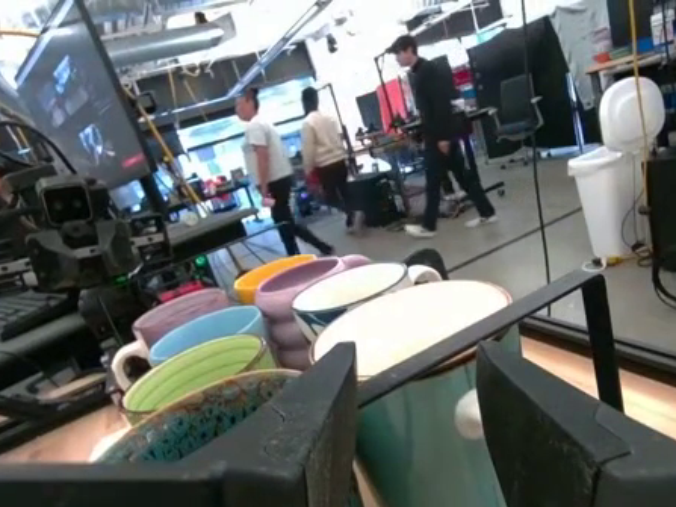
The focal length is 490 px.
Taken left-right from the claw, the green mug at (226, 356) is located 11 cm to the left.
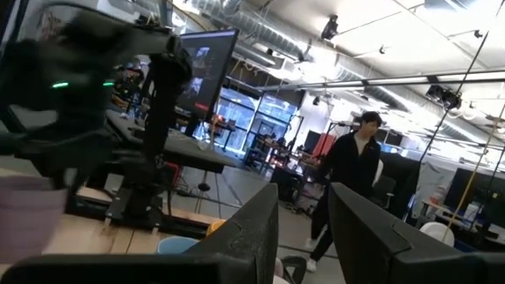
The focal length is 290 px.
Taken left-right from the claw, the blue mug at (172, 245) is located 16 cm to the left.
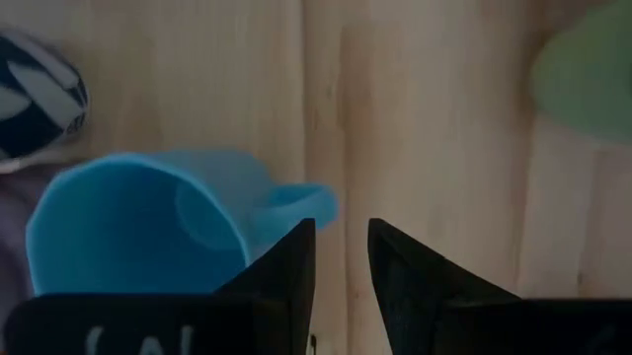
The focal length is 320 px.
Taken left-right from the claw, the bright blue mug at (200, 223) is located 9 cm to the left.
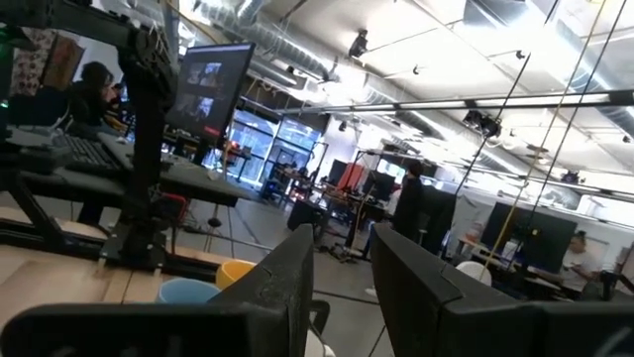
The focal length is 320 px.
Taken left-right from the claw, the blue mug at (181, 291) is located 18 cm to the left.
